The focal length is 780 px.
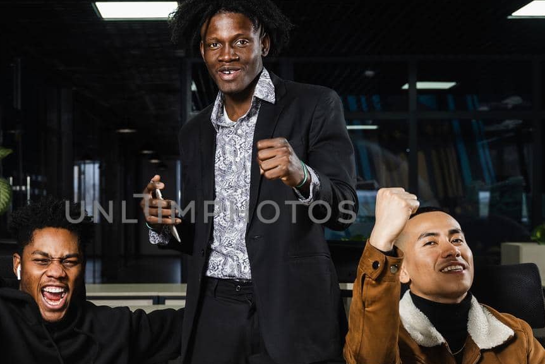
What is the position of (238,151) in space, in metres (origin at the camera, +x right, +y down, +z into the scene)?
(-0.09, -0.08, 2.08)

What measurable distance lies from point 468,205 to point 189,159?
7.19 m

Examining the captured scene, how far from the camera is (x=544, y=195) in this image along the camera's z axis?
29.5ft

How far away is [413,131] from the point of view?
889cm

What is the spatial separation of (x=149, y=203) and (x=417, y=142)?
730 cm

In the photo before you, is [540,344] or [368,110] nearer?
[540,344]

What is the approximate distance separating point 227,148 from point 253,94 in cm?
16

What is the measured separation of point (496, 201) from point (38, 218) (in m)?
7.60

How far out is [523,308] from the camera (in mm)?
2310

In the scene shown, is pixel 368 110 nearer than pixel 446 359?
No

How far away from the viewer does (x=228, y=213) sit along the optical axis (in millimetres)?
2052

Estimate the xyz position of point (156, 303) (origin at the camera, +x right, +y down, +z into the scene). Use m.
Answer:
(-0.64, 0.67, 4.25)

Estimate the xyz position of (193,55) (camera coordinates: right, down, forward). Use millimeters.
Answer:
(-233, -372, 2302)

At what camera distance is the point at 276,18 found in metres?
2.11

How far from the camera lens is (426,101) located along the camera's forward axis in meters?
8.90

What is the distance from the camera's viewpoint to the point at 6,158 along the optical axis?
7.25 metres

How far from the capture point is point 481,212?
8.89m

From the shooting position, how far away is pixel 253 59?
203 centimetres

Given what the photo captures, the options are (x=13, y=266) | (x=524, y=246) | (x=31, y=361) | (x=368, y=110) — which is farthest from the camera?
(x=368, y=110)

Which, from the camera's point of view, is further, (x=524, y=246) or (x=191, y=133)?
(x=524, y=246)

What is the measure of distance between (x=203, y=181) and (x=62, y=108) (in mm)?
8810

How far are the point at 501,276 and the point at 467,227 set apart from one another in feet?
22.0

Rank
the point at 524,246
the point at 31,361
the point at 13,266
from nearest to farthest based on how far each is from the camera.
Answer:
the point at 31,361
the point at 13,266
the point at 524,246
